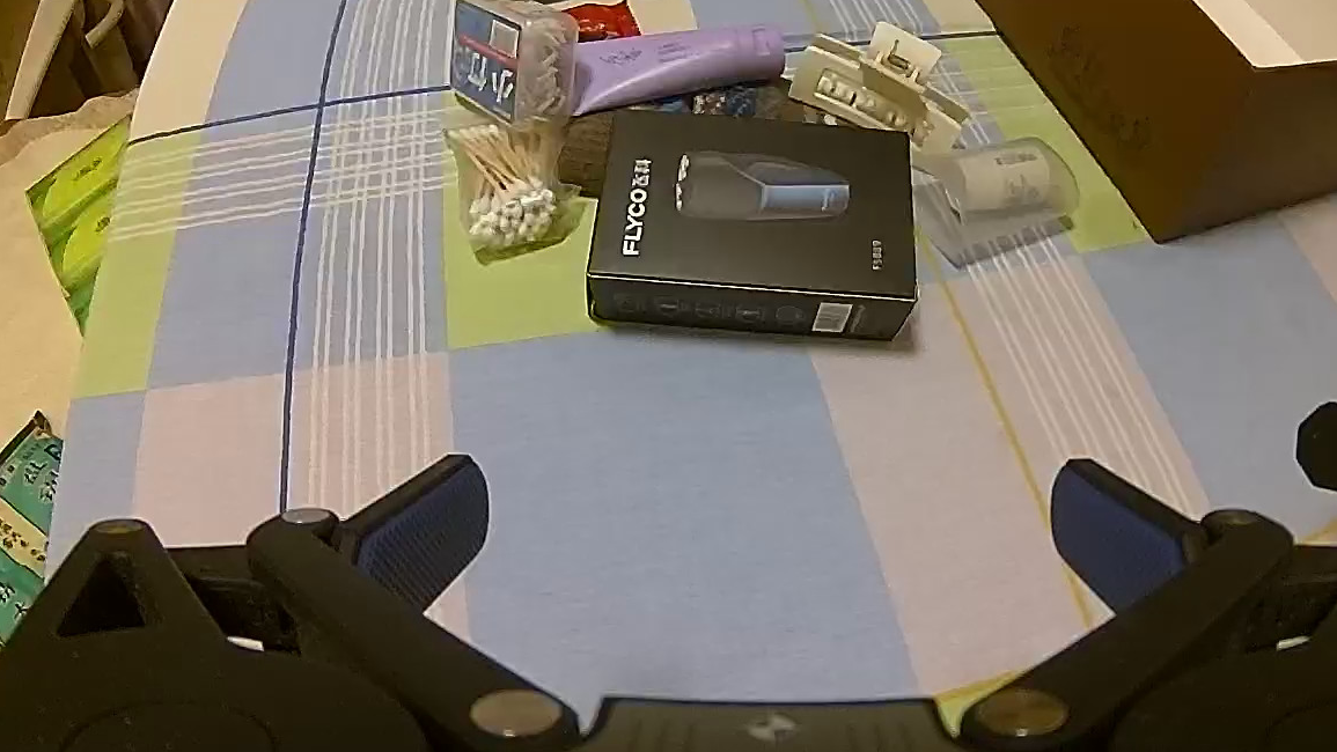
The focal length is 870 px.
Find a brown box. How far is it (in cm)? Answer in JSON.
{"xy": [1234, 102], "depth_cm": 33.2}
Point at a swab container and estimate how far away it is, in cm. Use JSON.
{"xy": [511, 56], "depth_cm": 37.2}
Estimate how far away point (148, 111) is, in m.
0.404
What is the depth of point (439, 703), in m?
0.060
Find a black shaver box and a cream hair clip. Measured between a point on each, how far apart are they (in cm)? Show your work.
Black shaver box: pixel (754, 229), depth ≈ 32.8 cm
Cream hair clip: pixel (875, 85), depth ≈ 40.5 cm
Difference in the image plane ≈ 9.1 cm
Depth difference = 40.5 − 32.8 = 7.7 cm
Straight-line distance = √(difference in the image plane² + depth difference²) = √(9.1² + 7.7²) = 11.9 cm
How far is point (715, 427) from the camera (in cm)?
32.6
